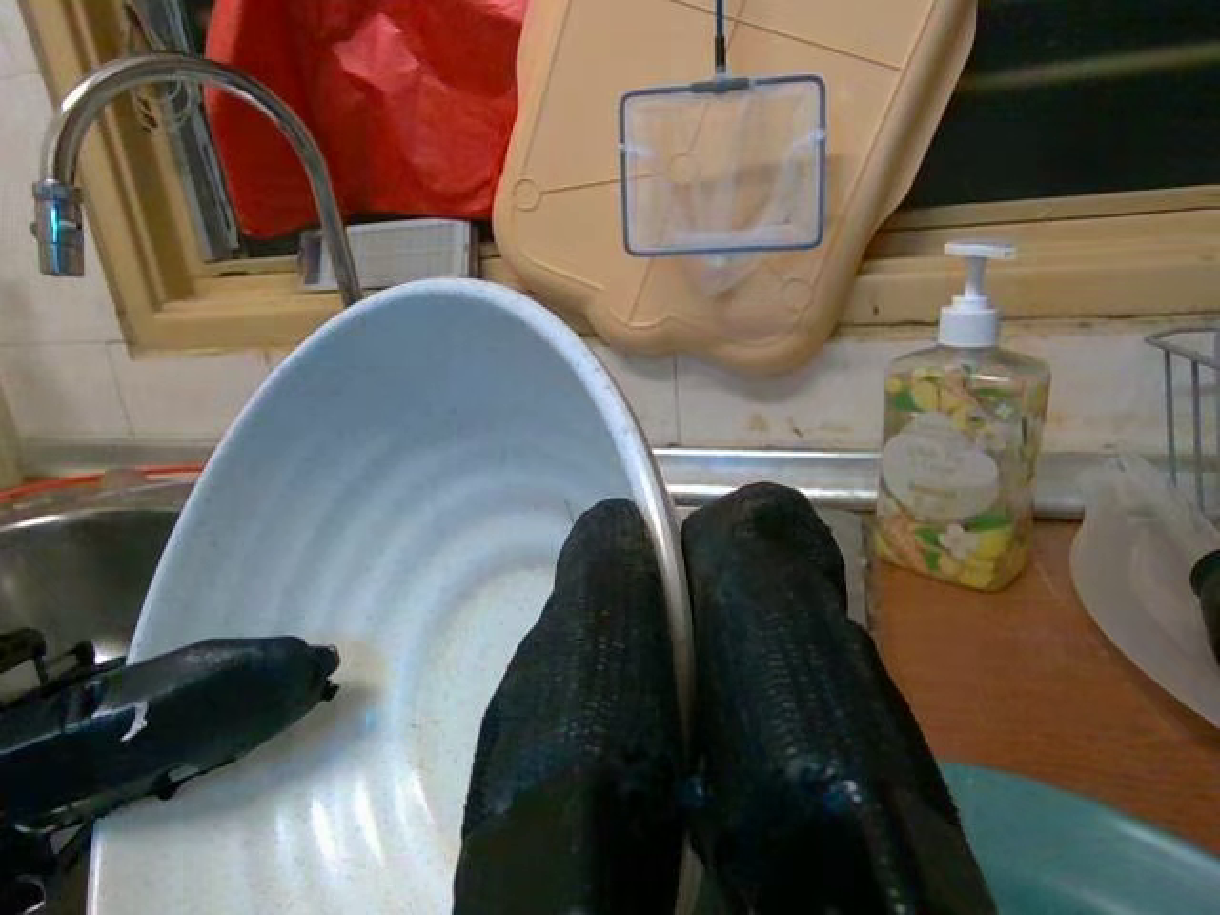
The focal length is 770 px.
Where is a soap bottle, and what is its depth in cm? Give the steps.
Position in the image: (963, 399)
Opposite edges: (944, 577), (984, 242)
Size in pixels = sqrt((984 - 944)**2 + (577 - 242)**2) = 337 px
Actual size ~ 17.5 cm
Depth = focal length * actual size / size in pixels = 770 * 17.5 / 337 = 40.0 cm
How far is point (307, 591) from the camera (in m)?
0.194
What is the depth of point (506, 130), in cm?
56.8
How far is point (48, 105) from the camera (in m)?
0.656
